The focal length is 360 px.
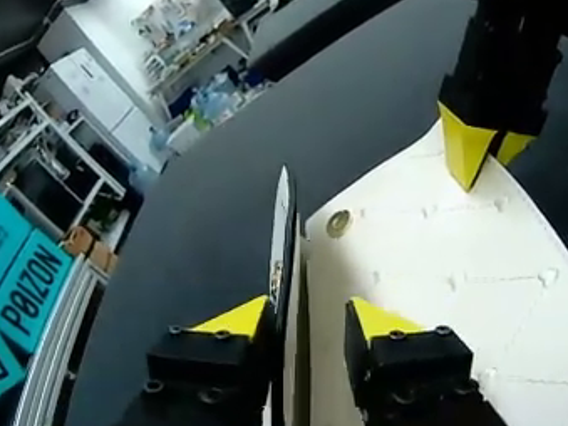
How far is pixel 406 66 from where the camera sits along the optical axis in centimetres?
35.8

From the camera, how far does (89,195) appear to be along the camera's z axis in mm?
3257

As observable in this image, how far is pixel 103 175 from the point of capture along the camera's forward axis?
3477mm

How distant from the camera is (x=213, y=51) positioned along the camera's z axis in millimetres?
4378

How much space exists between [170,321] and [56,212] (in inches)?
126.09

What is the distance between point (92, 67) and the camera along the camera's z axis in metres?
4.008

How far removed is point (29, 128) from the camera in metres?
2.877

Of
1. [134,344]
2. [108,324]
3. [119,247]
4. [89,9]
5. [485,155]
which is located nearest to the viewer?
[485,155]

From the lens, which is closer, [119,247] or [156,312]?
[156,312]

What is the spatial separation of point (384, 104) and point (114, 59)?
5190mm

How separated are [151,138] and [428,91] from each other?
4.450m

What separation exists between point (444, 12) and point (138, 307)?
0.550 m

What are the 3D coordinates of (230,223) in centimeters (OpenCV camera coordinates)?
(-5.8, 1.2, 38.1)

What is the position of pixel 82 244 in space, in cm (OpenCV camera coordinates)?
(-62.9, 11.0, 98.3)

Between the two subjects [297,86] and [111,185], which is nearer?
[297,86]

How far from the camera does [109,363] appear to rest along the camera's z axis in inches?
14.09

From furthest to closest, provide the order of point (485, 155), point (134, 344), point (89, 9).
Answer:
point (89, 9) > point (134, 344) > point (485, 155)

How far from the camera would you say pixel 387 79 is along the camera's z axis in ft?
1.194

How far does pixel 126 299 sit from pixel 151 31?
528.5 cm

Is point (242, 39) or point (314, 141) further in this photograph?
point (242, 39)

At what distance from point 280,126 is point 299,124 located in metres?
0.047

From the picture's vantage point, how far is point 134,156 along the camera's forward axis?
12.723 ft

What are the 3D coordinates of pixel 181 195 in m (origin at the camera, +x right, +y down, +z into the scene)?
(-0.165, -0.026, 0.558)
